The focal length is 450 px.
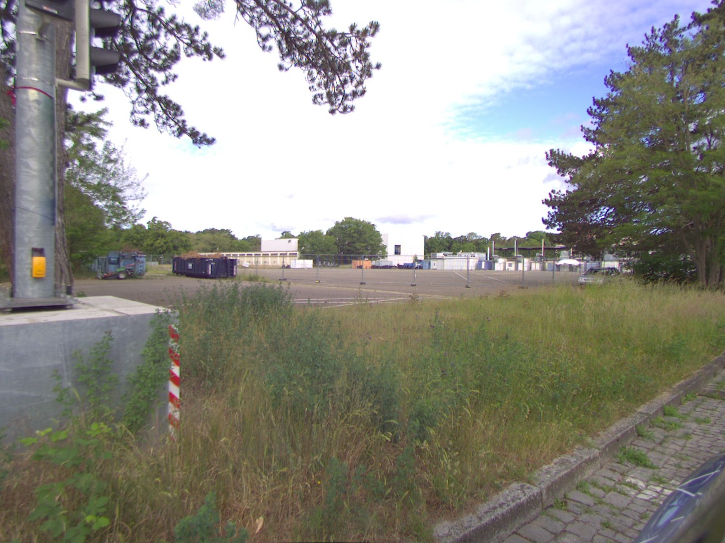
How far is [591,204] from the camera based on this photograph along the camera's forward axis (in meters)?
35.1

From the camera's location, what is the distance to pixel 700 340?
27.2 ft

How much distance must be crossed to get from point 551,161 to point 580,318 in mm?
32884

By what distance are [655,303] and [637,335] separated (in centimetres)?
323

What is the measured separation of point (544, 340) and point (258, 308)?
438 centimetres

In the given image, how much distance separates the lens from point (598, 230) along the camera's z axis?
33.6m

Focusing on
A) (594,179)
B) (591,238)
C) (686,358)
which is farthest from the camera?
(591,238)

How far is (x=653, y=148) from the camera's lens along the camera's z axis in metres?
27.9

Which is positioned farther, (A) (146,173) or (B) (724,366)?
(A) (146,173)

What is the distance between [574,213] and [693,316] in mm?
26004

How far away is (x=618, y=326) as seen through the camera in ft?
25.8

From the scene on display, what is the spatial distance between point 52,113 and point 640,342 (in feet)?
26.6

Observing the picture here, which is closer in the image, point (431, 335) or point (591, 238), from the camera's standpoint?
point (431, 335)

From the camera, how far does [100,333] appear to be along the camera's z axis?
18.5 feet

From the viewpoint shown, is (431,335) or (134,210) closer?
(431,335)

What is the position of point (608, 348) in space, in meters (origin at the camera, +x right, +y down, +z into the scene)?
(3.71, 1.13, 7.17)

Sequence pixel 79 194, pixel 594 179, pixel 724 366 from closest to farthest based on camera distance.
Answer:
pixel 724 366 < pixel 79 194 < pixel 594 179

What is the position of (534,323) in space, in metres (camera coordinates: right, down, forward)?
(3.21, 0.94, 8.75)

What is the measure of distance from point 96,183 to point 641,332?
2674 cm

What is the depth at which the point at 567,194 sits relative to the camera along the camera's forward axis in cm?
3479

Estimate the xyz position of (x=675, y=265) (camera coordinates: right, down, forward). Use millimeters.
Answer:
(17609, -311, 26917)

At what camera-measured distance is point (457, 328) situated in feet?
26.4

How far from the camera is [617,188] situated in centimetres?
2934
